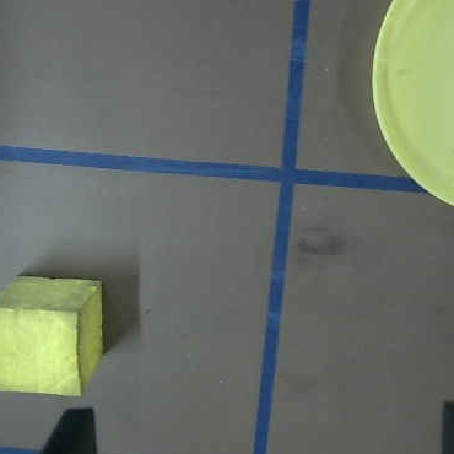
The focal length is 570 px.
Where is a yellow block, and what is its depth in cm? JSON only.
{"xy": [43, 323], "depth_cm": 35.6}
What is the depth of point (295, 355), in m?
0.417
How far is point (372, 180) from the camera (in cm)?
38.7
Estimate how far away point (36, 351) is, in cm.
36.1
